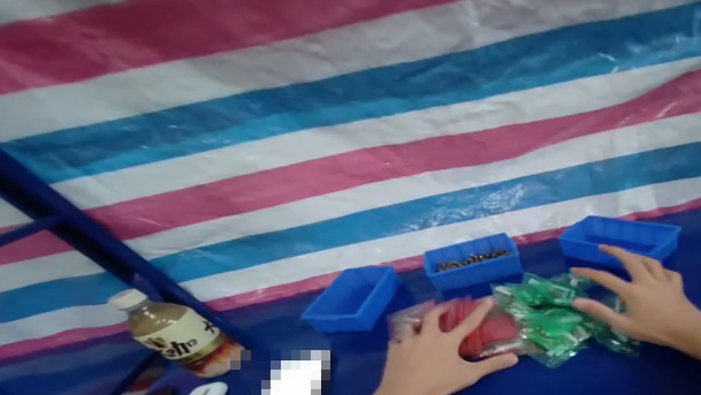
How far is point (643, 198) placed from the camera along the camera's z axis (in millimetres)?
511

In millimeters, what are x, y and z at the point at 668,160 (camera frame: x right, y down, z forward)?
(499, -96, 489)

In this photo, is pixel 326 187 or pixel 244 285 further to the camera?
pixel 244 285

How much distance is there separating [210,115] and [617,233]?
63.1cm

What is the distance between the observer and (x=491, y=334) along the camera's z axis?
0.376m

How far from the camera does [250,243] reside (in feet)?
2.380

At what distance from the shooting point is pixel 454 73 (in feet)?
1.682

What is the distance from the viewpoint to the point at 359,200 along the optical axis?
0.670 metres

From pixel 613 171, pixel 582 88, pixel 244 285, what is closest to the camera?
pixel 582 88

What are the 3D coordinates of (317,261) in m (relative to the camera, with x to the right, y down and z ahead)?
(-0.061, 0.159, 0.727)

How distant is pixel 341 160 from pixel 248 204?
0.178m

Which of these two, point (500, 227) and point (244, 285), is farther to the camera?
point (244, 285)

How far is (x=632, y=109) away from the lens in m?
0.506

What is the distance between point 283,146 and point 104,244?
35.0 centimetres

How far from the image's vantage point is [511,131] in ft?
1.734

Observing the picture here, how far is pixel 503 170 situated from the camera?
601mm

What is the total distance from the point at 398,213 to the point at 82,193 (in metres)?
0.447

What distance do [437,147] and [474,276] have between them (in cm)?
27.0

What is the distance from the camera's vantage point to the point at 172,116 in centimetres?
64.1

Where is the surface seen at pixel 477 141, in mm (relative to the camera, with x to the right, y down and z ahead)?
(189, -117, 556)

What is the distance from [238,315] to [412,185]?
1.578 feet

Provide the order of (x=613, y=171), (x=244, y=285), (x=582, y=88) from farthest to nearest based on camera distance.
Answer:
(x=244, y=285), (x=613, y=171), (x=582, y=88)
